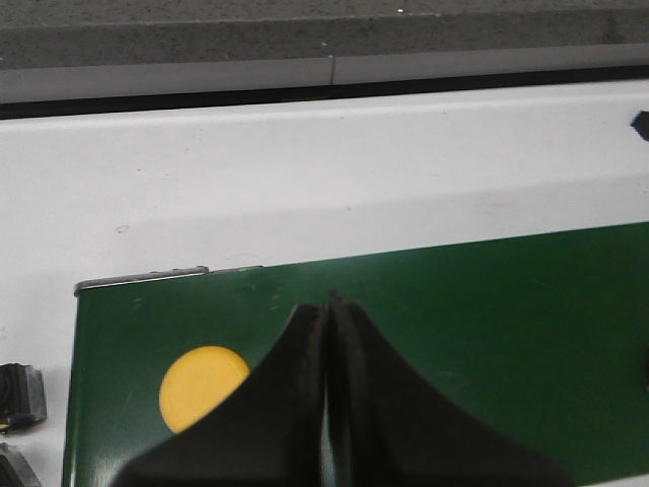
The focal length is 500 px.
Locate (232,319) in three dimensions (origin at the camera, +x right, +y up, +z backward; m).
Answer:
(-0.055, -0.058, -0.293)

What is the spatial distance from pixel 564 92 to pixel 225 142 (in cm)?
32.2

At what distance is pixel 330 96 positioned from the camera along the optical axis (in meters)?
0.46

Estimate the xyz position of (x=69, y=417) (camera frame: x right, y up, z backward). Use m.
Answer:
(-0.137, -0.105, -0.267)

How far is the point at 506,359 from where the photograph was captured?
0.29 m

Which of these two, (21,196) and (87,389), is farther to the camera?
(21,196)

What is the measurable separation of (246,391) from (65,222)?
365 millimetres

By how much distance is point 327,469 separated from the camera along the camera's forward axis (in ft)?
0.66

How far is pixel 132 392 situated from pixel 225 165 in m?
0.20

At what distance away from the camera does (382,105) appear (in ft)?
1.51

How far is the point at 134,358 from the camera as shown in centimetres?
28.1

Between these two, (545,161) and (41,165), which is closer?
(41,165)

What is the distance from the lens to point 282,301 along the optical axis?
299 millimetres

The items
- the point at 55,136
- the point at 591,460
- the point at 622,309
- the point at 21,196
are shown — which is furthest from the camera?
the point at 55,136

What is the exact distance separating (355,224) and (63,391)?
238 millimetres

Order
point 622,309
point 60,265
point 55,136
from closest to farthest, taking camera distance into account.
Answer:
point 622,309 → point 60,265 → point 55,136

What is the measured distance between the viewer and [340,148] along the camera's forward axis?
0.43 m

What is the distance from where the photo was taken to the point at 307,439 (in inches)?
2.84

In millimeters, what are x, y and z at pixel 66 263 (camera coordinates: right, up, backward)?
(-193, -32, -374)

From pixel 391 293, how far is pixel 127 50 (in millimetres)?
270

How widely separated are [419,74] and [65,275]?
0.34 metres

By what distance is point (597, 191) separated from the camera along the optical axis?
16.81 inches

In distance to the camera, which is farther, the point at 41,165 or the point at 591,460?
the point at 41,165
